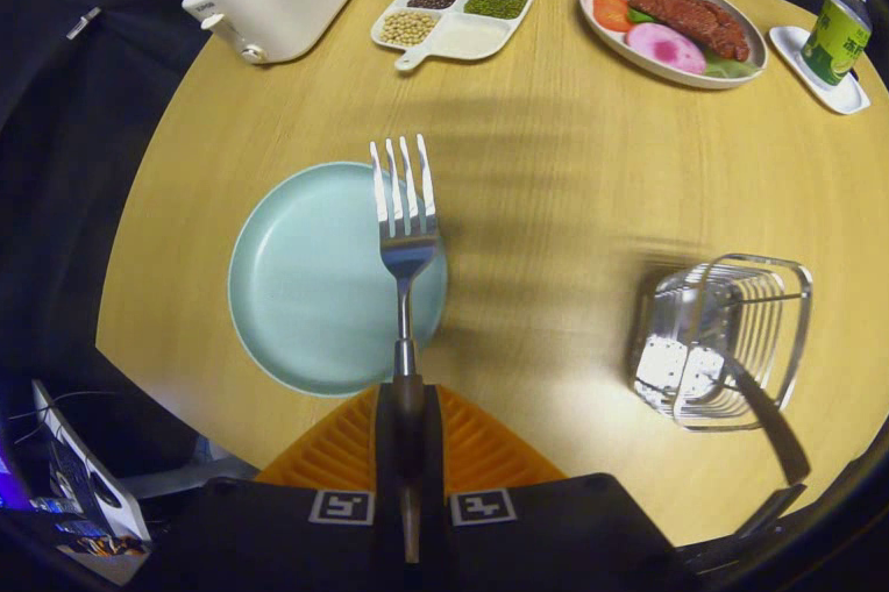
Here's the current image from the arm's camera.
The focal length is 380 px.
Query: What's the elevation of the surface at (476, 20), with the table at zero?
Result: 15 mm
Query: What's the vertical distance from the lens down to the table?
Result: 279 mm
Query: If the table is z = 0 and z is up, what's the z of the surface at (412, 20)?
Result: 18 mm
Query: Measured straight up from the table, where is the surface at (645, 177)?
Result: 0 mm
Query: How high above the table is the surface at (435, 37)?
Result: 15 mm
